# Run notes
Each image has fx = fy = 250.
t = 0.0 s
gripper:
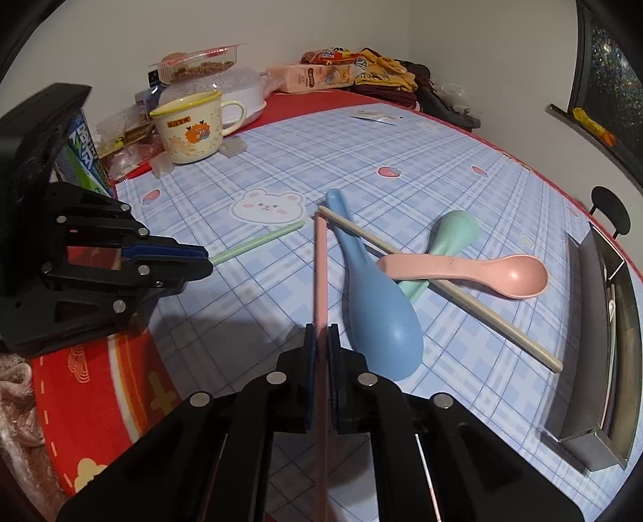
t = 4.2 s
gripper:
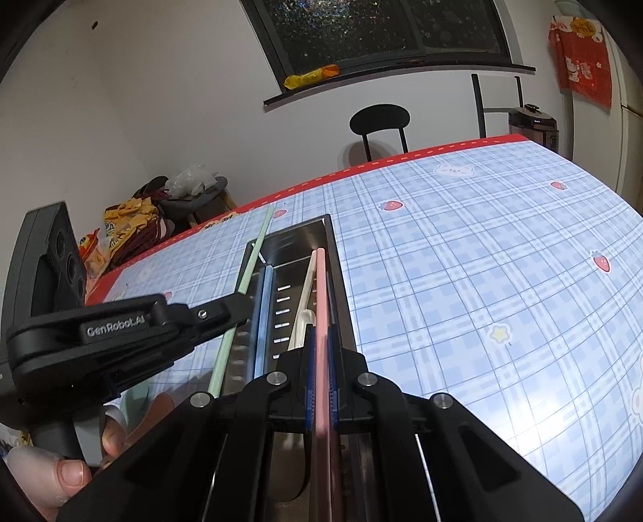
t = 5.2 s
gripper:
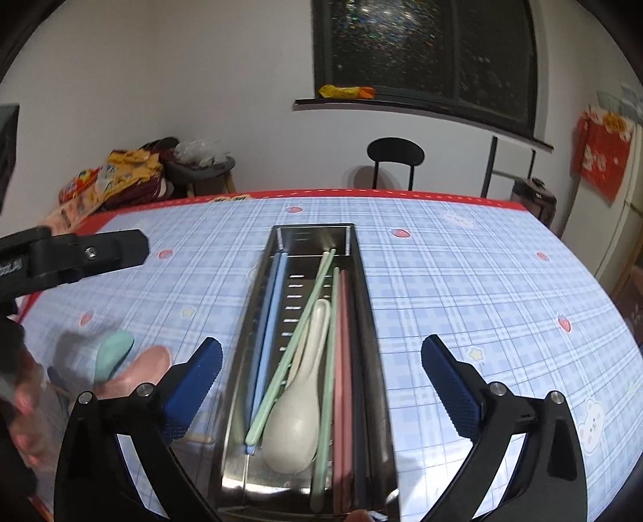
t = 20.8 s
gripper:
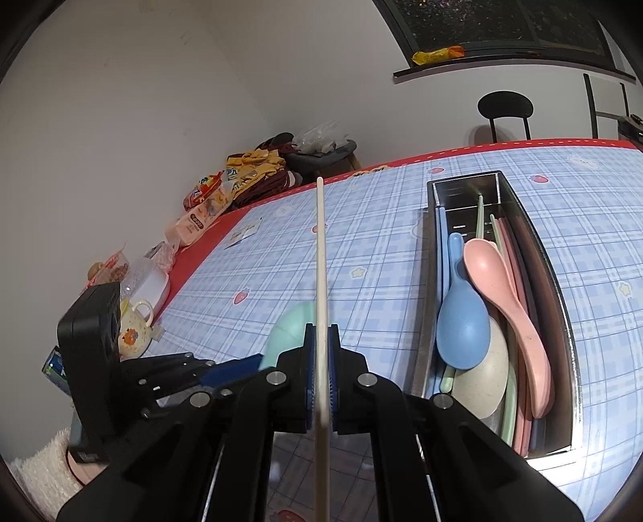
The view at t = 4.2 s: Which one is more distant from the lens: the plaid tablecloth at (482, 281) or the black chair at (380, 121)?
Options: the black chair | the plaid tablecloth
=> the black chair
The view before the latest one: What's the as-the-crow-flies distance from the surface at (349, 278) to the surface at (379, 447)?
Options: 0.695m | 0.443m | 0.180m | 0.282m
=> 0.180m
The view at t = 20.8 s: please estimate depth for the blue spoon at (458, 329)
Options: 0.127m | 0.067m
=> 0.127m
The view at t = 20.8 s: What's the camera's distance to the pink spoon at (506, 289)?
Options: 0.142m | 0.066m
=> 0.142m
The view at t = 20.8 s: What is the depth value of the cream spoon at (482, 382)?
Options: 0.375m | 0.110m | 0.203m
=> 0.110m
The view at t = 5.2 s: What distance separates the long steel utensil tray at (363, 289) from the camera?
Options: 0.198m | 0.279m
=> 0.198m
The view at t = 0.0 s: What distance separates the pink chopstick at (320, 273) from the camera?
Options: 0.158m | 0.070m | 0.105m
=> 0.158m
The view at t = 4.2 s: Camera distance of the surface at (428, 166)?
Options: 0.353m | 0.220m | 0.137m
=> 0.353m
